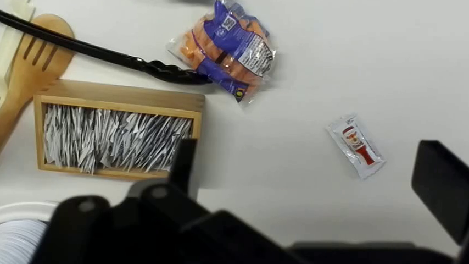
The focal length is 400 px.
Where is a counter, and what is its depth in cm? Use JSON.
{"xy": [424, 44], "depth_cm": 46.2}
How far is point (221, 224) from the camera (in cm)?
9.5
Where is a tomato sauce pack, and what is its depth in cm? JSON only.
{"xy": [356, 146], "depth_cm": 50.7}
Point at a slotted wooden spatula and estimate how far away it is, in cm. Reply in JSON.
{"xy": [16, 101], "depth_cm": 47.8}
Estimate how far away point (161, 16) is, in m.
0.447
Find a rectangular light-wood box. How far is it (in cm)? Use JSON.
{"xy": [121, 93], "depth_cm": 45.2}
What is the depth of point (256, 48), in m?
0.427
